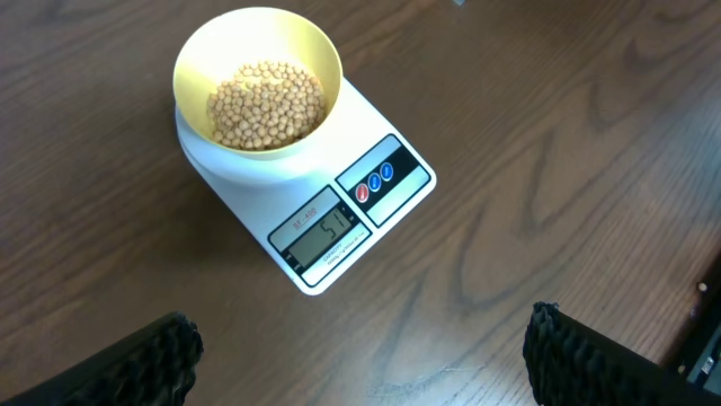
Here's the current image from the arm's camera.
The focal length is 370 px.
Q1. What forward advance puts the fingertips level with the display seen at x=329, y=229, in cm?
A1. 19.1 cm.

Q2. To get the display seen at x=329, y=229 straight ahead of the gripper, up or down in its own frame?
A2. Down.

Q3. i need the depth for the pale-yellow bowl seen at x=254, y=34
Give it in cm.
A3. 28.9 cm.

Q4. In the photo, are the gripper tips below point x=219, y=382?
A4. No.

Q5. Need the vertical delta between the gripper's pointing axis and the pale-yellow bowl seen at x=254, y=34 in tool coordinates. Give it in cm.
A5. 6.6 cm up.

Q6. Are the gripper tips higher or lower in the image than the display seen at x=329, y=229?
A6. Lower.

